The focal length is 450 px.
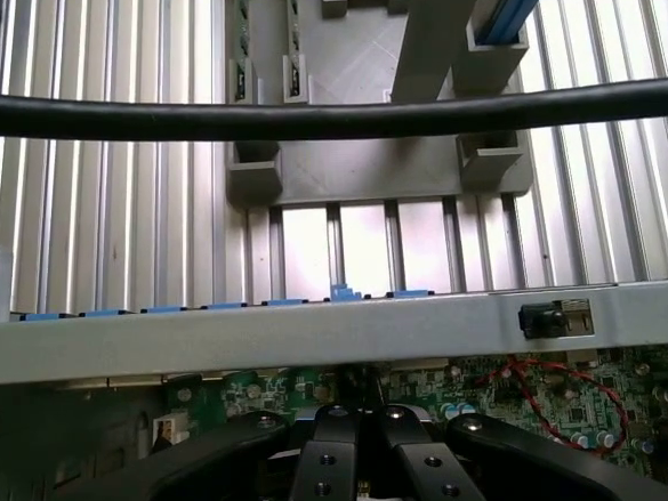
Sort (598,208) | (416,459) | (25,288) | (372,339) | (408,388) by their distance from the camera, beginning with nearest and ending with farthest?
(416,459), (372,339), (408,388), (25,288), (598,208)

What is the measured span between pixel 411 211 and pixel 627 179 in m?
0.151

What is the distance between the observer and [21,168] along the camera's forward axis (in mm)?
309

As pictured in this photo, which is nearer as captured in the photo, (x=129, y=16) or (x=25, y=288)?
(x=25, y=288)

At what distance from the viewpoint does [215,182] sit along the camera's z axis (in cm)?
30.9

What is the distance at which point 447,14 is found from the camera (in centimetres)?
21.8

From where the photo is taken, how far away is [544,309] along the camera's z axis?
0.122 m

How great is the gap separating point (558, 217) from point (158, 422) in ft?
0.923

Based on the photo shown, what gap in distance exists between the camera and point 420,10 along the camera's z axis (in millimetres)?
218

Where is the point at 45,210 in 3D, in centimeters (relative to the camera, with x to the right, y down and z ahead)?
(-19.9, -2.7, 30.2)

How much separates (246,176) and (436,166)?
0.421 feet

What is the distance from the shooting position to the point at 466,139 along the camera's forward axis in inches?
11.70

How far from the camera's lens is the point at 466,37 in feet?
0.941

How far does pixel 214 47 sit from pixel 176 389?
0.243 meters

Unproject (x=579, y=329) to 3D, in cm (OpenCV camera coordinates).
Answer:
(6.6, 2.1, 12.2)

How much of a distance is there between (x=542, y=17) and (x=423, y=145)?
143mm

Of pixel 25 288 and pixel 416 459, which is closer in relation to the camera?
pixel 416 459

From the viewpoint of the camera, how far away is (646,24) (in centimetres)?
34.2

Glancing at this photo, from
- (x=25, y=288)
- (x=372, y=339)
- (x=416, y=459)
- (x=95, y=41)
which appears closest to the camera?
(x=416, y=459)

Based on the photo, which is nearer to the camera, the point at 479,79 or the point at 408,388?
the point at 408,388

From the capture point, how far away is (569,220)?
12.06 inches

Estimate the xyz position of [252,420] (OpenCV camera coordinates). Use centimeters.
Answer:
(-2.0, 4.3, 11.1)

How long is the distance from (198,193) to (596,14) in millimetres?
322
